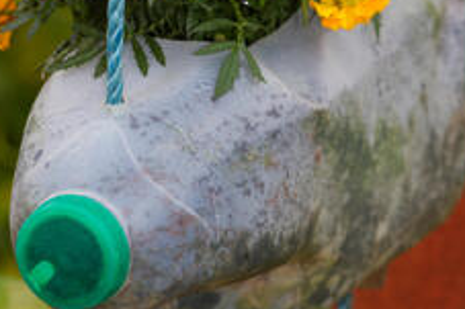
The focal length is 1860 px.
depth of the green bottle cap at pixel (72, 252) Approximately 24.6 in
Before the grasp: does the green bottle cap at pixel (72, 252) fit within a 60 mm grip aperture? Yes
